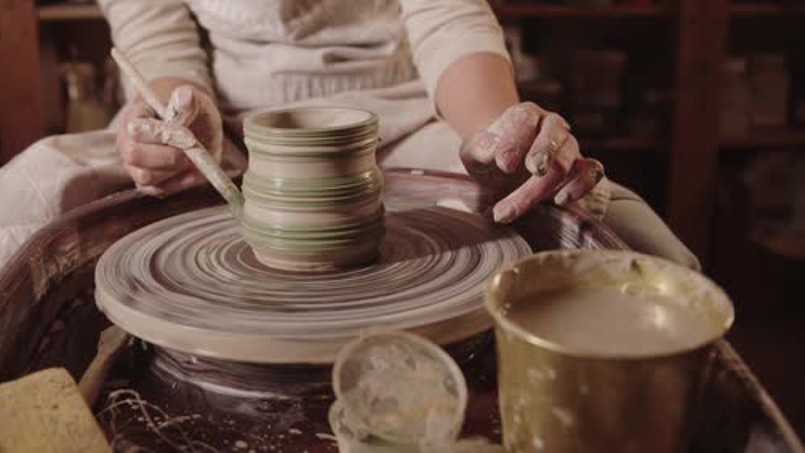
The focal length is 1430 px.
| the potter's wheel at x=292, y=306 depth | 0.994 metres. |
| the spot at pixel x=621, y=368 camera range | 0.779 metres. |
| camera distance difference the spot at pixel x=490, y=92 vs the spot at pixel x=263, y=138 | 0.248 metres. |
